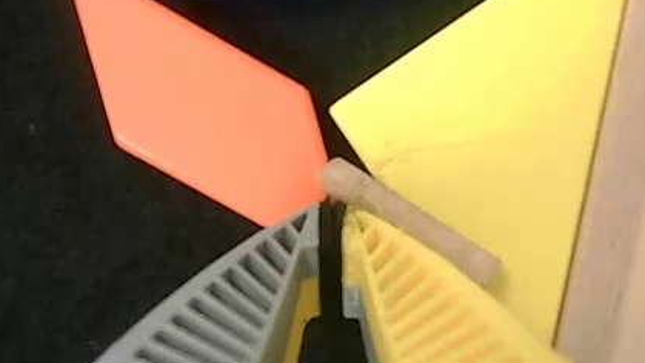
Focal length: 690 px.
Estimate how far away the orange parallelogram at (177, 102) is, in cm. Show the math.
Actual size ≈ 2.6 cm
Edge pixels: (144, 161), (216, 35)
Size in the image = √((216 − 144)² + (161 − 35)²) = 145 px
Distance = focal length × actual size / size in the image = 690 × 2.6 / 145 = 12.4 cm
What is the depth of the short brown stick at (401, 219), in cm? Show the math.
Actual size ≈ 4.0 cm
Edge pixels: (323, 171), (500, 279)
Size in the image = √((500 − 323)² + (279 − 171)²) = 207 px
Distance = focal length × actual size / size in the image = 690 × 4.0 / 207 = 13.3 cm
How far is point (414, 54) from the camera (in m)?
0.135
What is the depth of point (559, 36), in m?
0.137
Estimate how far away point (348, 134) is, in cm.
13.5
